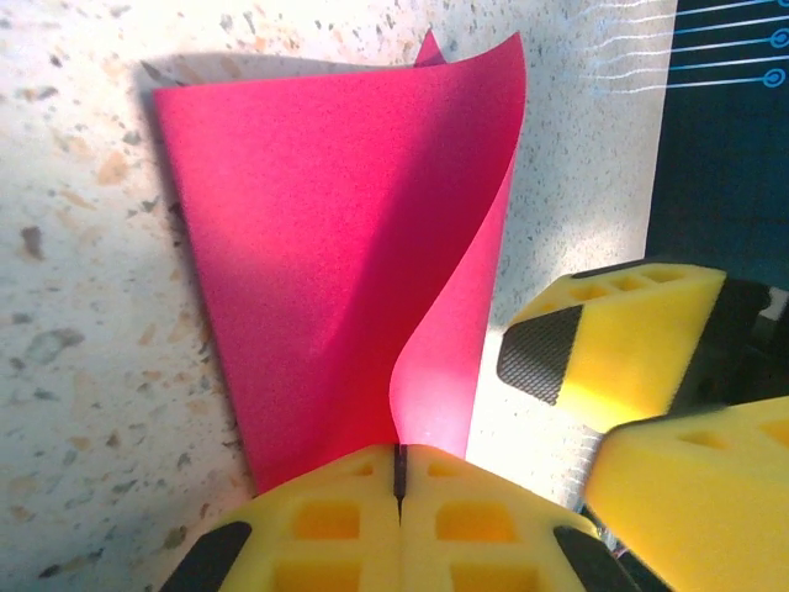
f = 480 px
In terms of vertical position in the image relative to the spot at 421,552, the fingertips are further up.
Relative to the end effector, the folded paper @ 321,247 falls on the left.
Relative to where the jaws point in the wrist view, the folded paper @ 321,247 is 4.2 cm up.
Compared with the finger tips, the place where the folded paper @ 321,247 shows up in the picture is higher.
